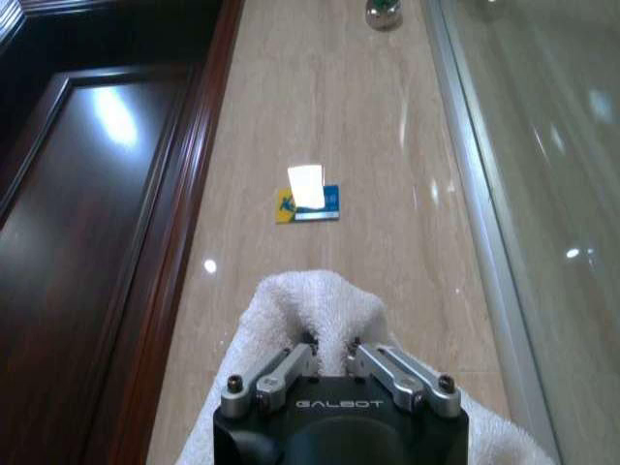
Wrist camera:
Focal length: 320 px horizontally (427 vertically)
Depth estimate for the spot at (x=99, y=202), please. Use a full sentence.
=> Along the camera's viewing axis, the spot at (x=99, y=202) is 0.794 m out.
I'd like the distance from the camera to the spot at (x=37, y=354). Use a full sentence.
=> The estimated depth of the spot at (x=37, y=354) from the camera is 0.635 m.
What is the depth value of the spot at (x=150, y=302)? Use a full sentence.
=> By my estimate, the spot at (x=150, y=302) is 0.527 m from the camera.
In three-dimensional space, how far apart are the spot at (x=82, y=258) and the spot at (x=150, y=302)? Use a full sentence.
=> Measured point to point, the spot at (x=82, y=258) and the spot at (x=150, y=302) are 0.330 m apart.
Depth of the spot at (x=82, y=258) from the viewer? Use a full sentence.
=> In camera coordinates, the spot at (x=82, y=258) has a depth of 0.725 m.
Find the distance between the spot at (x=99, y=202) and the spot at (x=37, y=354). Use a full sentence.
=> The spot at (x=99, y=202) and the spot at (x=37, y=354) are 0.291 m apart.
